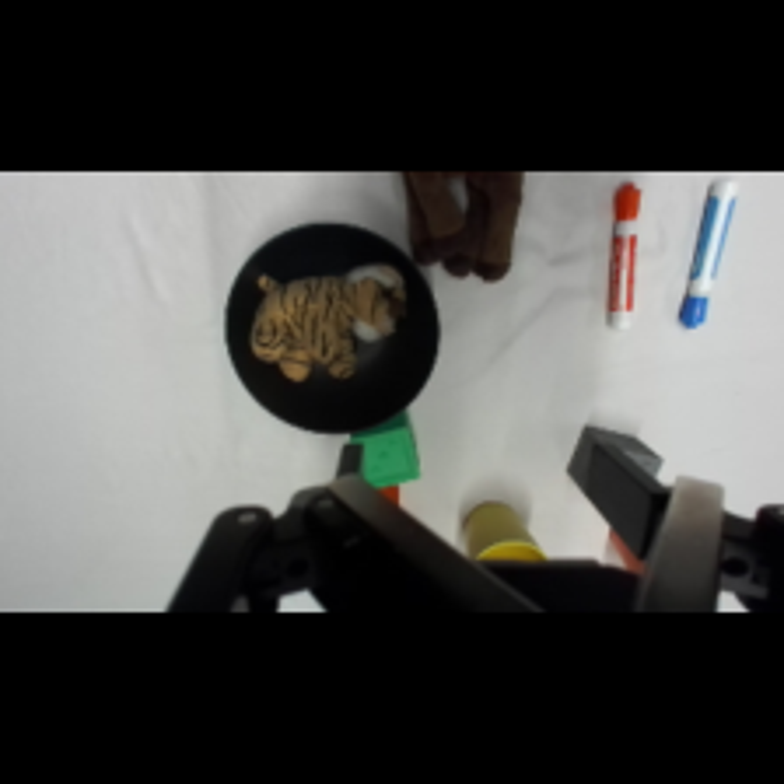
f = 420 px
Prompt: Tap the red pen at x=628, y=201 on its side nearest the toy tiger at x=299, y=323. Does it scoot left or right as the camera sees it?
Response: right

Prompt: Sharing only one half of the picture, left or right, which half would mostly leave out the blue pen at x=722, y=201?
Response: left

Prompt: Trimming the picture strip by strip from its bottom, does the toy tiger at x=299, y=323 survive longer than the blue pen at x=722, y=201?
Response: no

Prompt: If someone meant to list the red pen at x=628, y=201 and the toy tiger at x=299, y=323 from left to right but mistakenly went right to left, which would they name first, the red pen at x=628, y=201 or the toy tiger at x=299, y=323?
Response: the red pen

